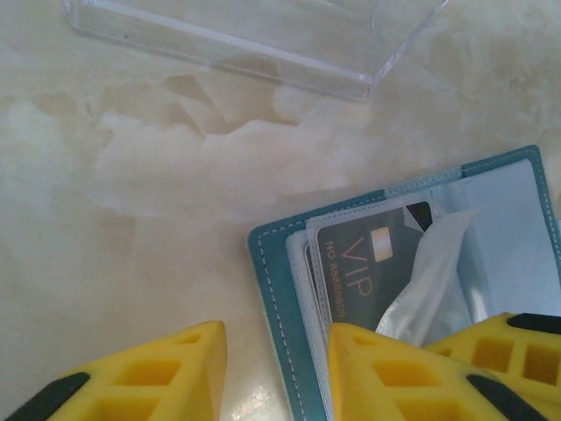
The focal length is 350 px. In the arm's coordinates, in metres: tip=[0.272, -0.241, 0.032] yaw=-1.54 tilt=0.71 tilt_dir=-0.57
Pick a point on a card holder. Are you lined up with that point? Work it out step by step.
Card holder: at (272, 289)
Spot straight below the gripper: (250, 325)
Offset right in the image: about 0.004 m
Offset up in the image: about 0.011 m
Image right, in the arm's axes = (cos(yaw), sin(yaw)) = (cos(-1.54), sin(-1.54)) = (0.031, -1.000)
Image up, in the arm's axes = (-sin(yaw), cos(yaw)) = (1.000, 0.031)
Move = offset right * image right + offset up * image up = 0.004 * (0.031, -1.000) + 0.011 * (1.000, 0.031) = (0.011, -0.004) m
Target = tip + move = (0.272, -0.241) + (0.011, -0.004) = (0.283, -0.245) m
Distance to move = sqrt(0.011^2 + (-0.004)^2) = 0.012 m
Lined up (within 0.02 m)? 0.012 < 0.02, so yes
